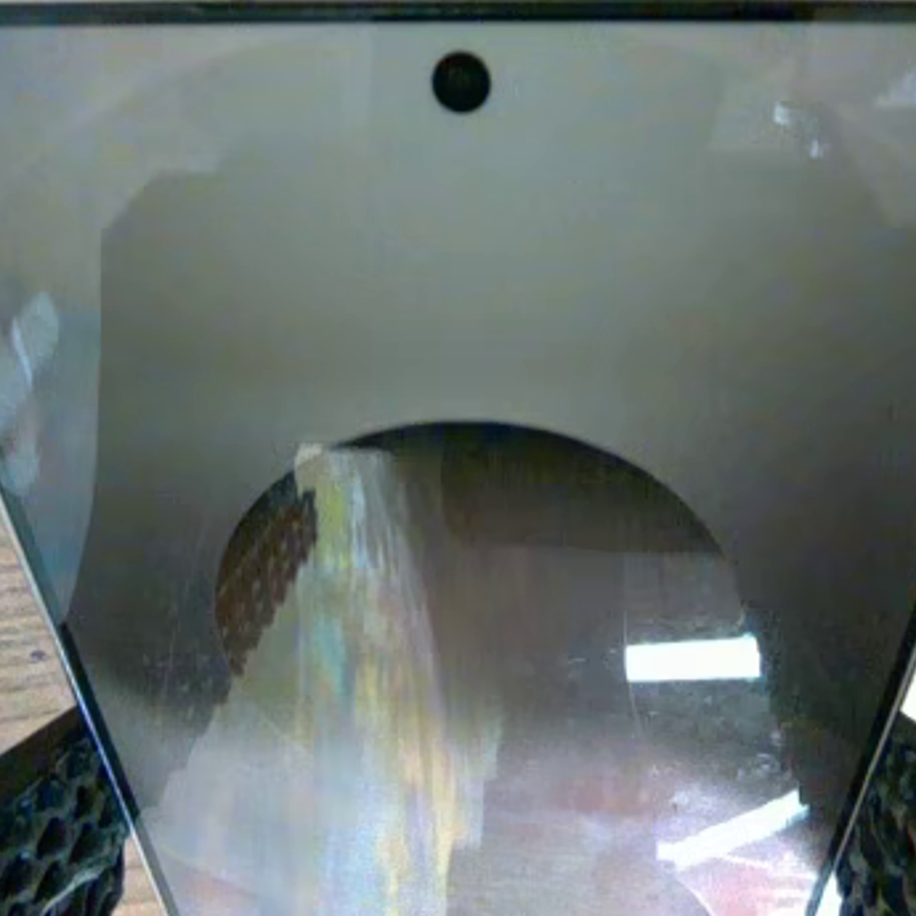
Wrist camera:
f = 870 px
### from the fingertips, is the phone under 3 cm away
no

